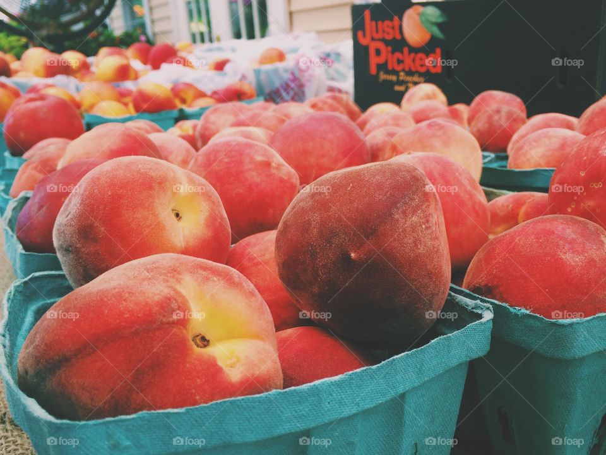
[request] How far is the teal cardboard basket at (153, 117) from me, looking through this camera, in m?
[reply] 1.080 m
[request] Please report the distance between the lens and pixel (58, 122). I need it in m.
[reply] 0.849 m
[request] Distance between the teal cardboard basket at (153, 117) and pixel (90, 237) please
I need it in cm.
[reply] 60.3 cm
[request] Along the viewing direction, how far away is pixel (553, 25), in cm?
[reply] 85.2 cm
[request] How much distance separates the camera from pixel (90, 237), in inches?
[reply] 19.7 in
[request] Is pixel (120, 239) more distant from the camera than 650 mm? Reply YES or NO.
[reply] NO
